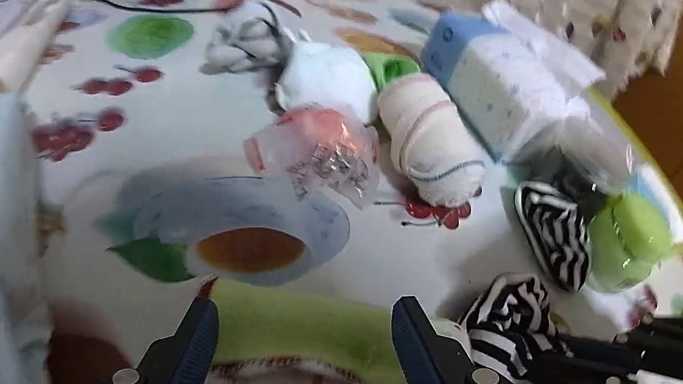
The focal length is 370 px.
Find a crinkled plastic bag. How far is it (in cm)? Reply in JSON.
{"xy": [316, 146], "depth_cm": 19.2}
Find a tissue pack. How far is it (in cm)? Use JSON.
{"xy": [503, 92], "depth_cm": 23.2}
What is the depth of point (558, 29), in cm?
68.6
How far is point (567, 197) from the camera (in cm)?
20.7
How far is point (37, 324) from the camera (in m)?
0.114
